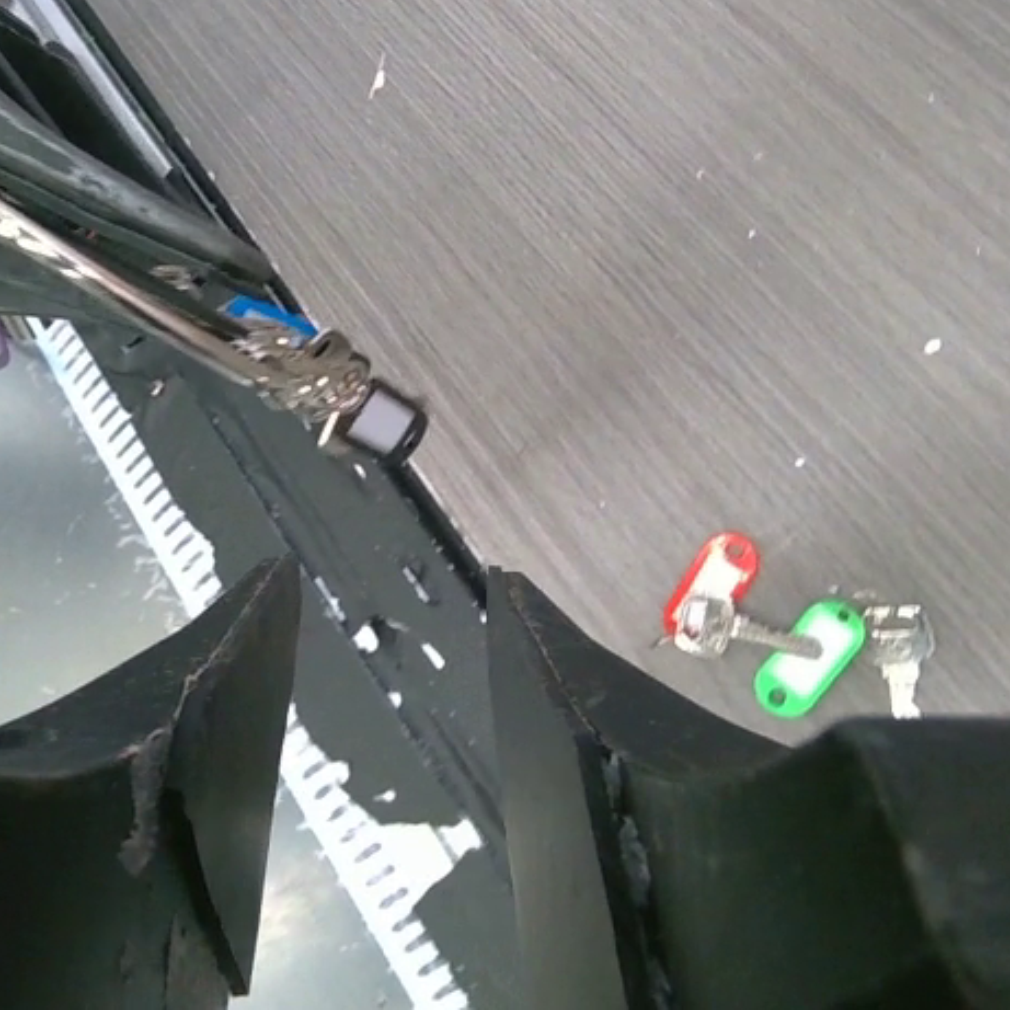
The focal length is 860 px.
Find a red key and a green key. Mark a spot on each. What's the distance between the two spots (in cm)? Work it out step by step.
Red key: pixel (724, 566), depth ≈ 33.3 cm
Green key: pixel (792, 682), depth ≈ 31.8 cm
Offset in the image plane ≈ 4.7 cm
Depth offset = 33.3 − 31.8 = 1.5 cm
Total distance = √(offset in the image plane² + depth offset²) = √(4.7² + 1.5²) = 4.9 cm
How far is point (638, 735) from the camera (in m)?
0.07
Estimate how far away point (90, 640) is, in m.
0.46
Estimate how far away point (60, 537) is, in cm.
47.1
